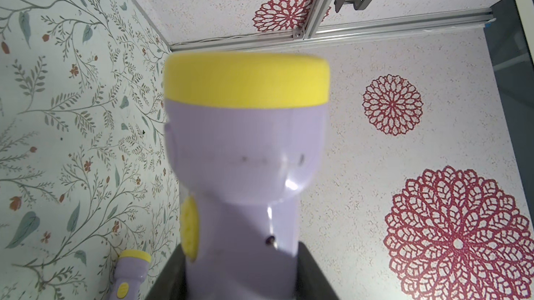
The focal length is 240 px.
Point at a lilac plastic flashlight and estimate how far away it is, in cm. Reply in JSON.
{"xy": [133, 259], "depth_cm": 33.9}
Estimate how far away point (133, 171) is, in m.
0.412
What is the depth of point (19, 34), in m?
0.227
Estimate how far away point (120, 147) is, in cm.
37.8
